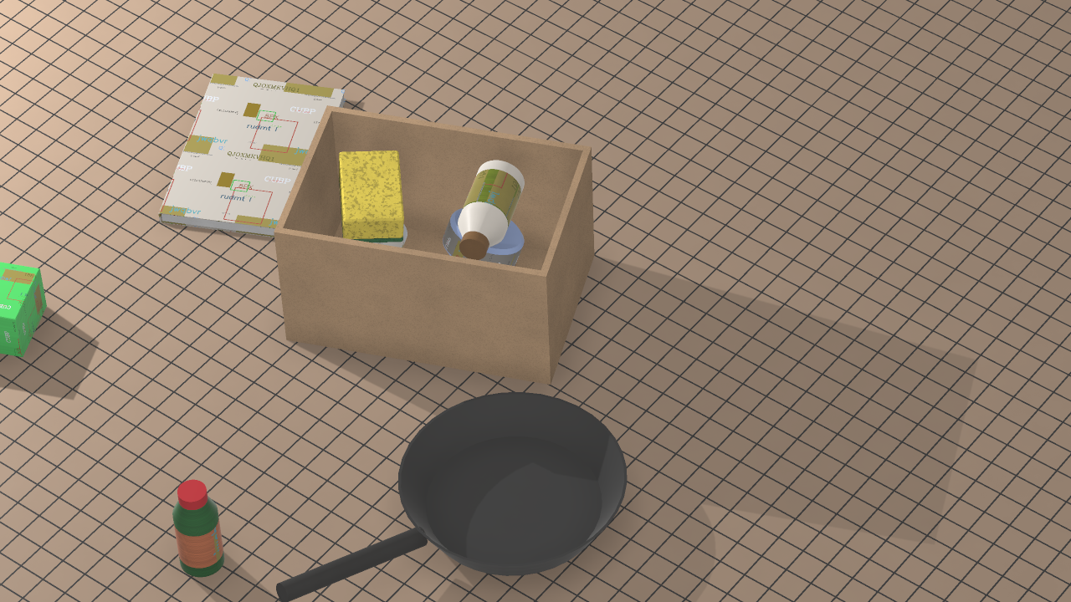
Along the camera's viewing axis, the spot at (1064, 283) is 4.14 m out.
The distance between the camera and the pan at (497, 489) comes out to 3.96 m.
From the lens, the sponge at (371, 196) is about 4.05 m away.
